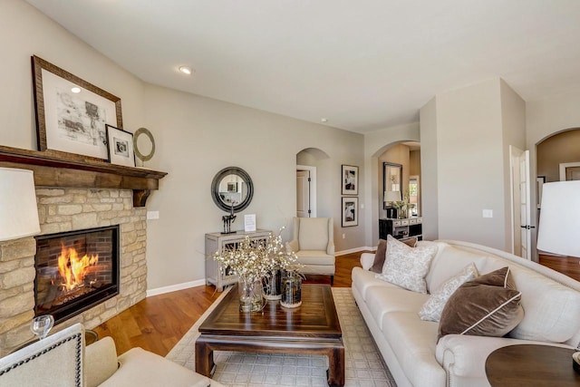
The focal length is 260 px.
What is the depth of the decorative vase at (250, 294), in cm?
211.3
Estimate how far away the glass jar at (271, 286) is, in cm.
228.3
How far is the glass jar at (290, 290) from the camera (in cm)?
214.8
